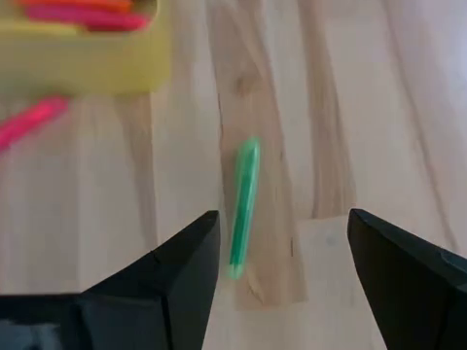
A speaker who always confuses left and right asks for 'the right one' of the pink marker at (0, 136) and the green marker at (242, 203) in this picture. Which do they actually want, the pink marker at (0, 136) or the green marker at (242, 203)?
the pink marker
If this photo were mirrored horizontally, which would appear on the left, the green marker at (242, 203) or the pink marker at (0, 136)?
the green marker
